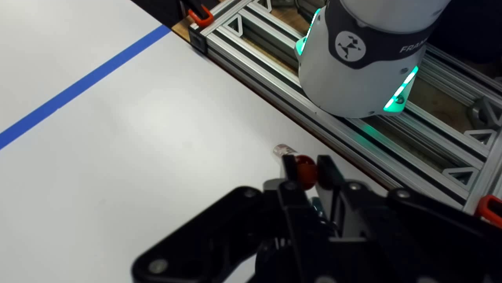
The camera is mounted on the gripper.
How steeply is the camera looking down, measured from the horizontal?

64°

